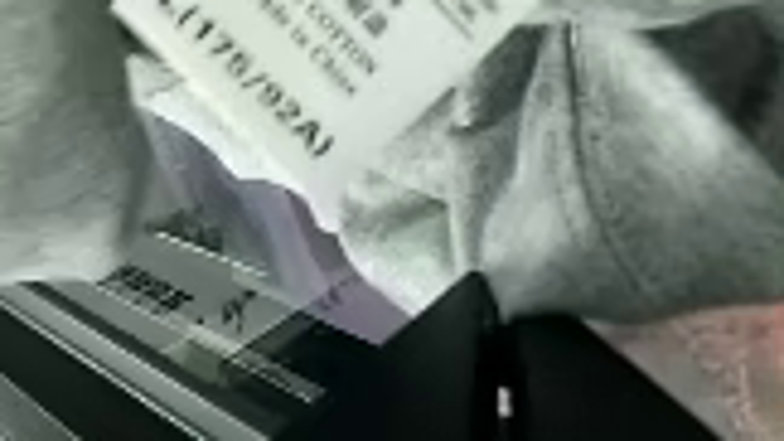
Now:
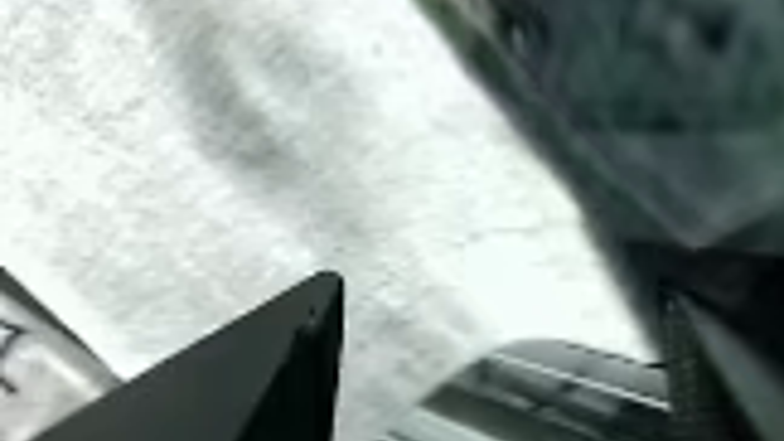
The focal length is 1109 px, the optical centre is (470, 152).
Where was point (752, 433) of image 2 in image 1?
on the gripper
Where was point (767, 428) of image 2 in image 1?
on the gripper
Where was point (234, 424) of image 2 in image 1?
on the gripper
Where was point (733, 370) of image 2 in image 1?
on the gripper
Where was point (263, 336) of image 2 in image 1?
on the gripper
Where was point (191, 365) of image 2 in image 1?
on the gripper
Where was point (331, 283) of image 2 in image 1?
on the gripper
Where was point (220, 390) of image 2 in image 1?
on the gripper
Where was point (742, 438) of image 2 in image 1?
on the gripper
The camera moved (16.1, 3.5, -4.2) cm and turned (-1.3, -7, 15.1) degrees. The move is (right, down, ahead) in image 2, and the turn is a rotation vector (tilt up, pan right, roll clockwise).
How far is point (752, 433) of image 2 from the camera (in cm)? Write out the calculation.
In image 1: it moves with the camera, so can't triangulate
Depth ~ 12.2 cm
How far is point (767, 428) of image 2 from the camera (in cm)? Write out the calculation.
In image 1: it moves with the camera, so can't triangulate
Depth ~ 11.8 cm
